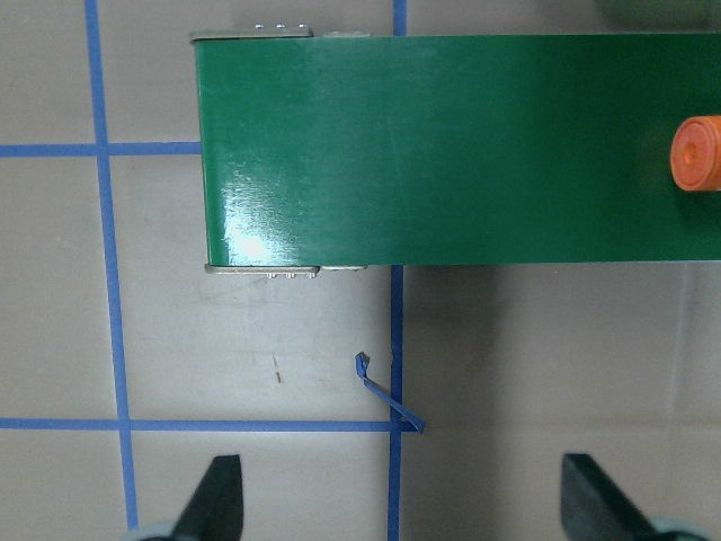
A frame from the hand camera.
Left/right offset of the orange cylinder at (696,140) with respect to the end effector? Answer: Roughly 19.6 cm right.
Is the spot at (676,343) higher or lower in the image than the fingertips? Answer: In the image, the spot at (676,343) appears higher than the fingertips.
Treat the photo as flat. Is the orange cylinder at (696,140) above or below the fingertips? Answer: The orange cylinder at (696,140) appears above the fingertips in the photo.
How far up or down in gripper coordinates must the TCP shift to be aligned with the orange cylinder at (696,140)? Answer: Move the gripper 12.2 cm up.
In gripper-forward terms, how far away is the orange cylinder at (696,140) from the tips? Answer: Estimated 17.7 cm.
